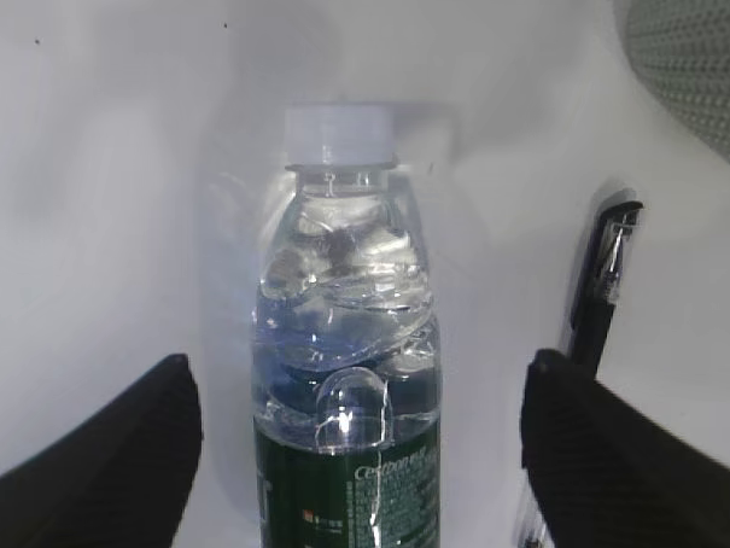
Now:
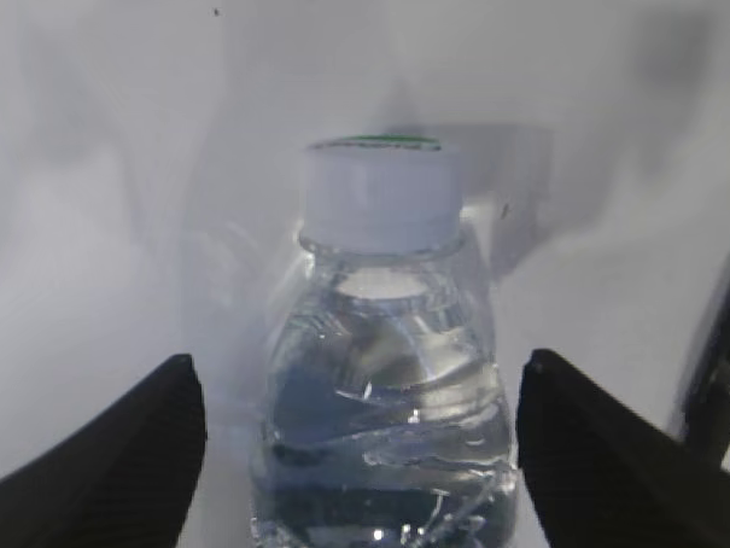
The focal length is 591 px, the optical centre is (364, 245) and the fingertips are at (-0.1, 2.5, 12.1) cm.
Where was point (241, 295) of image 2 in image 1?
[241, 231]
